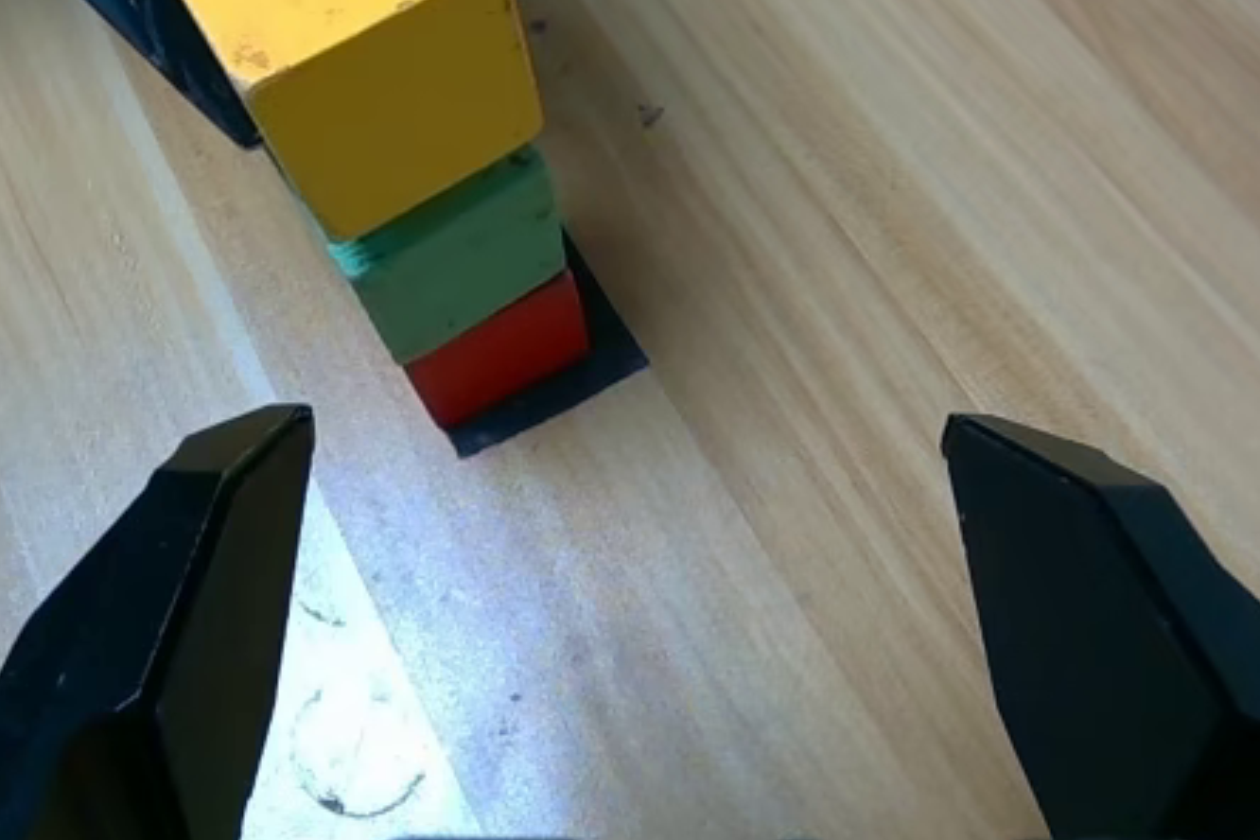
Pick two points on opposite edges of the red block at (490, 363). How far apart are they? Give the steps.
True size ≈ 4.0 cm
Edges: (426, 401), (583, 310)
Apparent size = √((583 - 426)² + (401 - 310)²) = 181 px
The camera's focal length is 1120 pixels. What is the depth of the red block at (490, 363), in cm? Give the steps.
Depth = focal length × true size / apparent size = 1120 × 4.0 / 181 = 24.8 cm
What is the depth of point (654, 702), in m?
0.23
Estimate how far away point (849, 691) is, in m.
0.22
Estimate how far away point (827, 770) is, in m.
0.22
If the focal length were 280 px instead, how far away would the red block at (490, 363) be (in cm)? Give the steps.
Depth = focal length × true size / apparent size = 280 × 4.0 / 181 = 6.2 cm
